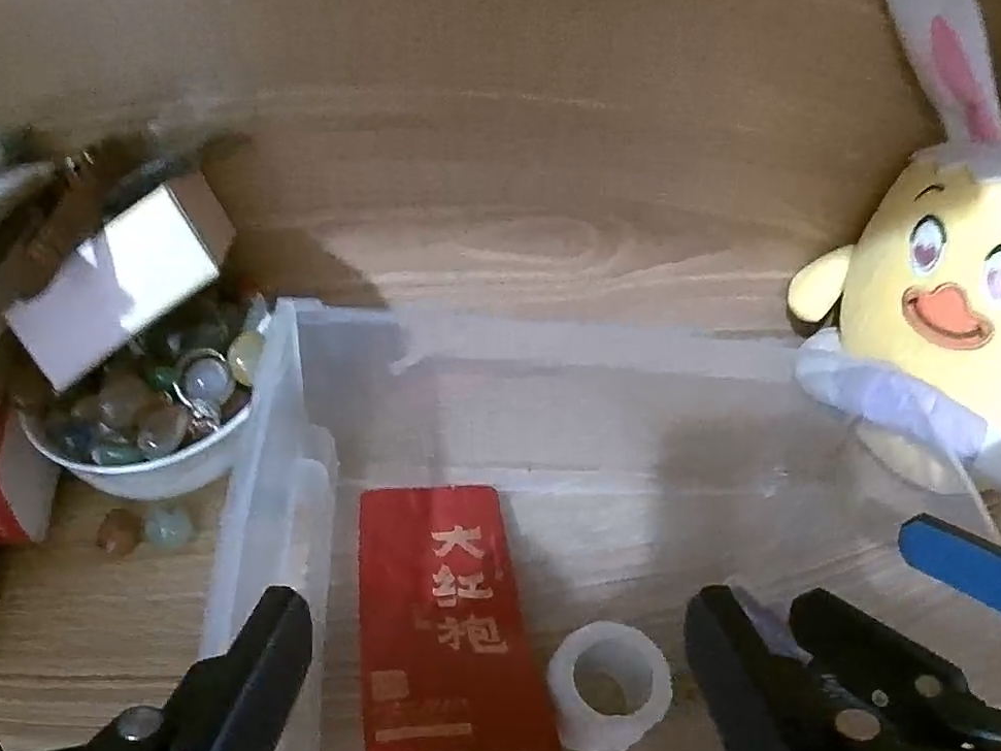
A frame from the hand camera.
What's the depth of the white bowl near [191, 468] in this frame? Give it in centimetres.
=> 19 cm
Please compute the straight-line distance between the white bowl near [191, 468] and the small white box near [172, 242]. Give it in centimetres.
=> 7 cm
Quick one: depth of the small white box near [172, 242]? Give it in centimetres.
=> 17 cm
